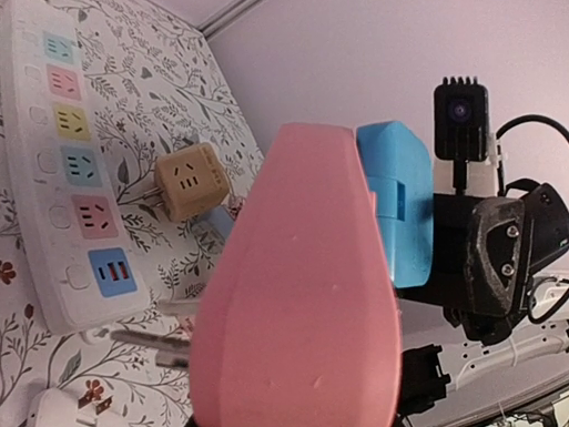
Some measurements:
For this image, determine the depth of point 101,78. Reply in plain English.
Maybe 0.369 metres.
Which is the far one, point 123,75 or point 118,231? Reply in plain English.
Looks like point 123,75.
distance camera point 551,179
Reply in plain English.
It's about 0.580 metres away.
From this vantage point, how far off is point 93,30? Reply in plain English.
About 0.387 metres from the camera.
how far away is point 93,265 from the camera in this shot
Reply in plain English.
Point 93,265 sits about 0.229 metres away.
